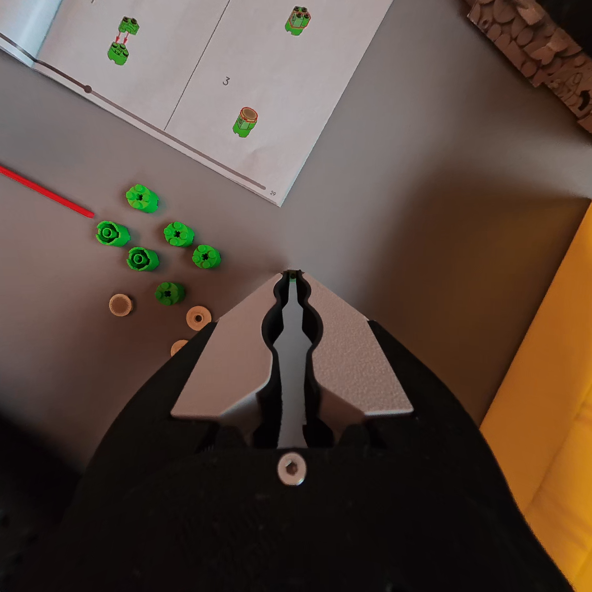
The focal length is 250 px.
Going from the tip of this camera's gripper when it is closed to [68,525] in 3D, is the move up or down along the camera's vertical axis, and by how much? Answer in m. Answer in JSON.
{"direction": "down", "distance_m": 0.056}

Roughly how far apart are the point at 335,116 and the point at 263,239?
0.10m

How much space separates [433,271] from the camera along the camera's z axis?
172 millimetres

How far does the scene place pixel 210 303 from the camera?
177mm

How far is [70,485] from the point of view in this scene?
0.17 meters

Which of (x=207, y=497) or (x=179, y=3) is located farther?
(x=179, y=3)

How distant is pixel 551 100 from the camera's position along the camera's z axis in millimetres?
164

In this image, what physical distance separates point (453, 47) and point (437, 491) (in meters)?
0.24

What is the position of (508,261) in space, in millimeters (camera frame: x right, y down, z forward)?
(146, -24, 170)

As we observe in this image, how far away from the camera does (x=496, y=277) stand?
0.561 feet

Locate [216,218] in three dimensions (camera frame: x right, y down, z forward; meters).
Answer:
(-0.055, -0.054, 0.174)

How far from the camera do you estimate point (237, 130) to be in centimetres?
17.0

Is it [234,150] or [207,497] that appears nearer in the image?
[207,497]

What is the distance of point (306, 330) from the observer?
0.362 feet

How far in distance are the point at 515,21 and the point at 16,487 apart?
42.5cm

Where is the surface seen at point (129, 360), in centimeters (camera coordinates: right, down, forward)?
(-12.0, 4.7, 18.0)

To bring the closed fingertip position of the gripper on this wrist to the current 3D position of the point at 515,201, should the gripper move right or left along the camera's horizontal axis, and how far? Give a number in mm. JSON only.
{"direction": "right", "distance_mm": 150}

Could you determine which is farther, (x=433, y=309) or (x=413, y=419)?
(x=433, y=309)

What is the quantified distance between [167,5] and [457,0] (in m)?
0.19

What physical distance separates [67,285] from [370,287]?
216 mm

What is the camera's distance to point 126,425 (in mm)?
62

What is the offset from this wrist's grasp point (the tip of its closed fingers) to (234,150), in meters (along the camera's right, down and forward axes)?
(-0.041, -0.087, 0.018)

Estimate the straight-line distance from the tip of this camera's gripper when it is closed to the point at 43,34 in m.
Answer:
0.23

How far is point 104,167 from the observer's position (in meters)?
0.17

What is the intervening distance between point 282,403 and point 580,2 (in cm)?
28.0
